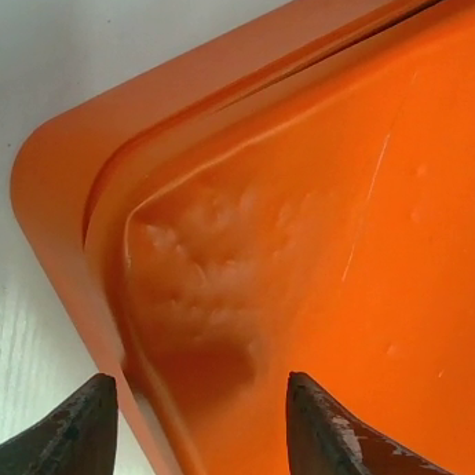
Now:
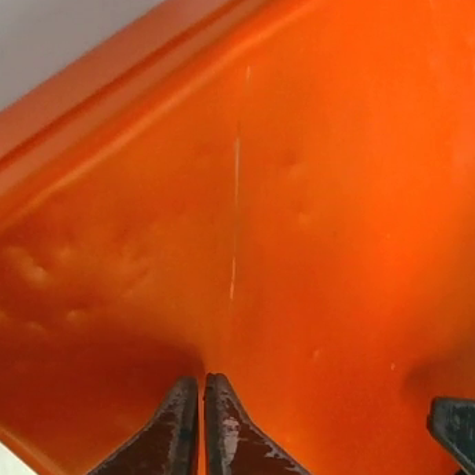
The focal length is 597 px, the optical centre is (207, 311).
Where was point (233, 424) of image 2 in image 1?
on the gripper
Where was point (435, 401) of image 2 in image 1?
moved
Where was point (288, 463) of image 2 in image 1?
on the gripper
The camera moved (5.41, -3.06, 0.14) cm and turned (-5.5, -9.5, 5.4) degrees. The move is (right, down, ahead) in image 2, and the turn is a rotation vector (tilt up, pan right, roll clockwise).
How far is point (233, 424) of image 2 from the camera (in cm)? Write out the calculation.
Match in image 1: it moves with the camera, so can't triangulate
Depth by eye ≈ 10.7 cm
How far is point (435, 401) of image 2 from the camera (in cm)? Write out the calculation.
Match in image 1: it moved, so can't triangulate
Depth by eye ≈ 18.2 cm
